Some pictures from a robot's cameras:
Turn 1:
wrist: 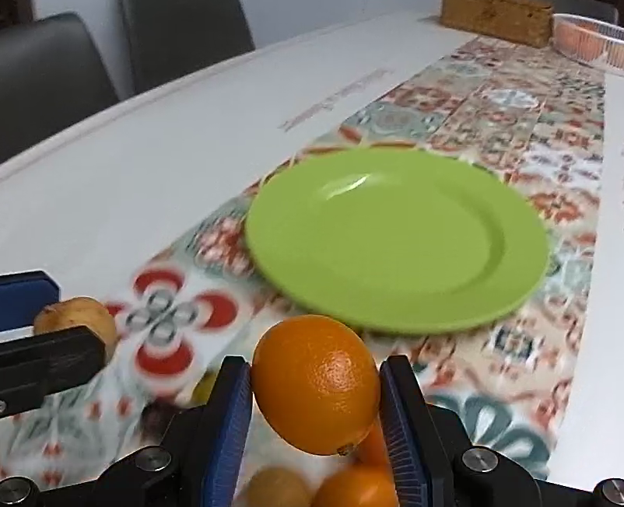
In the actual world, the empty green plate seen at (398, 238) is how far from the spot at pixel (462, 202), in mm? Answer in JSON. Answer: {"result_mm": 74}
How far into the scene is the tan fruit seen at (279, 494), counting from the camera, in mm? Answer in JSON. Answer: {"result_mm": 180}
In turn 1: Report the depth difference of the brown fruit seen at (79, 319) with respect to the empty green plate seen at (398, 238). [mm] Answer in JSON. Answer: {"result_mm": -223}
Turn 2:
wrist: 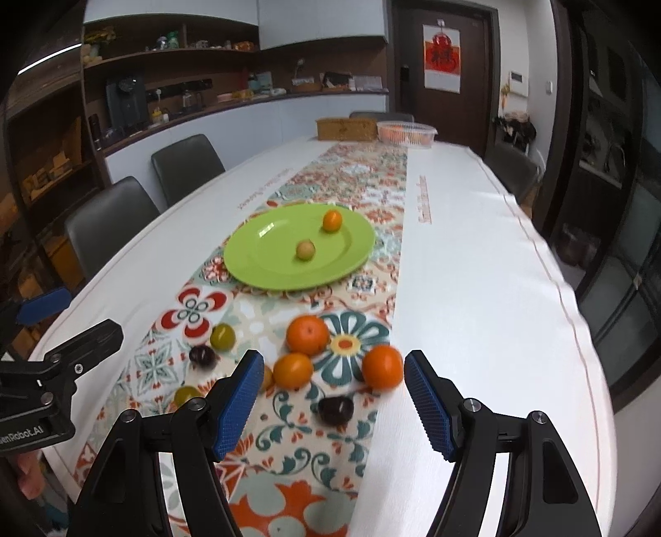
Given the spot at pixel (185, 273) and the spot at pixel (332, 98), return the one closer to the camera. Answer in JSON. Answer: {"result": "spot at pixel (185, 273)"}
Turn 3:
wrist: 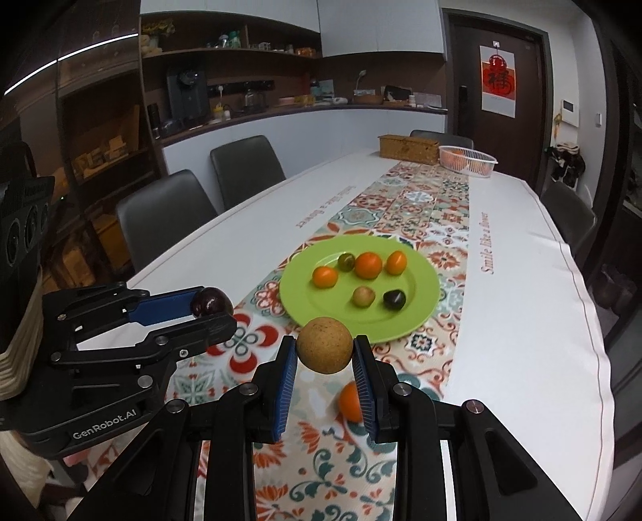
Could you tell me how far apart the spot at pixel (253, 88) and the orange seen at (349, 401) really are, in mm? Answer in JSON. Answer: {"result_mm": 2019}
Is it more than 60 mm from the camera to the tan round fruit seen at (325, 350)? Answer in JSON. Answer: {"result": true}
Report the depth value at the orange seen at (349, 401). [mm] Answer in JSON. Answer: {"result_mm": 193}
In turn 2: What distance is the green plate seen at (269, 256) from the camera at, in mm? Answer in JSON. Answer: {"result_mm": 353}
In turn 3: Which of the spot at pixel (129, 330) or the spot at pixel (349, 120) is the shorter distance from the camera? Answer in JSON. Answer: {"result": "spot at pixel (129, 330)"}
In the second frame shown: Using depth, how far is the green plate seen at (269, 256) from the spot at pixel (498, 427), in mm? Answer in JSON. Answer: {"result_mm": 337}
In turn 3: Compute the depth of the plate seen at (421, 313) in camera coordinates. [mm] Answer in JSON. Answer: {"result_mm": 276}
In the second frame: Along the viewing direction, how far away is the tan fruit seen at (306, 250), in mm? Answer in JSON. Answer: {"result_mm": 330}
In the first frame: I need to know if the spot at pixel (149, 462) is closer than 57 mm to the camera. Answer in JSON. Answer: {"result": false}
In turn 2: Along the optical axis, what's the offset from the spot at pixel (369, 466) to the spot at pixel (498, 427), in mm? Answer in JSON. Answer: {"result_mm": -94}
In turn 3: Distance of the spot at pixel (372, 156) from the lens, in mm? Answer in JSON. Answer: {"result_mm": 1012}
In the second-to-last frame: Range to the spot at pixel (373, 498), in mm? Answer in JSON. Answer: {"result_mm": 138}
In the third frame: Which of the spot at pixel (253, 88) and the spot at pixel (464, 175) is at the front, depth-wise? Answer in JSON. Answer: {"result": "spot at pixel (464, 175)"}
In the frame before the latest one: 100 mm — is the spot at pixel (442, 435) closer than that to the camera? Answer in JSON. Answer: {"result": true}
